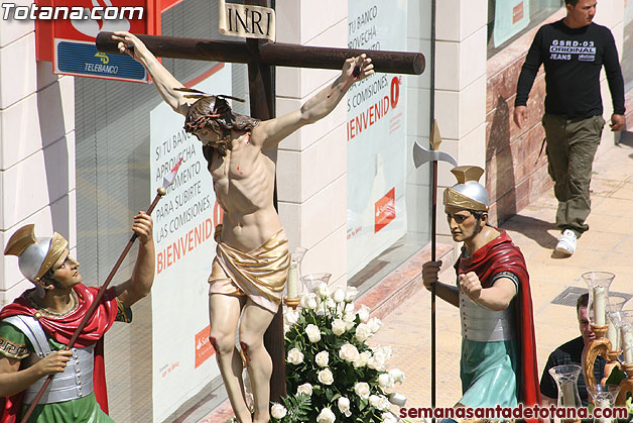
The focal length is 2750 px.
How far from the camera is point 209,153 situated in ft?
42.4

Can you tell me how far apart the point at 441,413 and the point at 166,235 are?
437 cm

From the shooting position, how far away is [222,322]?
42.2 ft

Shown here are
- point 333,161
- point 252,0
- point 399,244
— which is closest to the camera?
point 252,0

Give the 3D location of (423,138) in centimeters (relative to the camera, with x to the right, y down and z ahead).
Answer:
(104, -70, 2652)

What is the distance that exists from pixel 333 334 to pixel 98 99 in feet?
9.74

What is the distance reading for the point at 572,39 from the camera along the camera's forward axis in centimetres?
2728

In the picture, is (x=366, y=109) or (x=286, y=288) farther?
(x=366, y=109)

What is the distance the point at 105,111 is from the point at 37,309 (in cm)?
459

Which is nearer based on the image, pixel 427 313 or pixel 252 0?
pixel 252 0

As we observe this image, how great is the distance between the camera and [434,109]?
26609 mm

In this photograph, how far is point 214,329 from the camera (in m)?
12.9

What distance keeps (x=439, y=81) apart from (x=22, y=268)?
1357 cm

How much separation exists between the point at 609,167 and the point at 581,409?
1875cm

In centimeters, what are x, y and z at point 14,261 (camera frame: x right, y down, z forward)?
(-174, 29, 1584)

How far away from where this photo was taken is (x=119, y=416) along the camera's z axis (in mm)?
19062

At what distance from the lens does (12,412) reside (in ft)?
44.5

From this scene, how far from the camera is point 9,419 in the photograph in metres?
13.6

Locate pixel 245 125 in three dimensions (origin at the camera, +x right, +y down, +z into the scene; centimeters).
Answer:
(-33, -40, 1279)

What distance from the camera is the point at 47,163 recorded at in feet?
53.6

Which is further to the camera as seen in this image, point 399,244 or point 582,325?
point 399,244

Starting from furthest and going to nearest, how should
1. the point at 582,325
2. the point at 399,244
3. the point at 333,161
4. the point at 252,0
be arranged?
the point at 399,244, the point at 333,161, the point at 582,325, the point at 252,0

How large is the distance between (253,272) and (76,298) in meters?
1.18
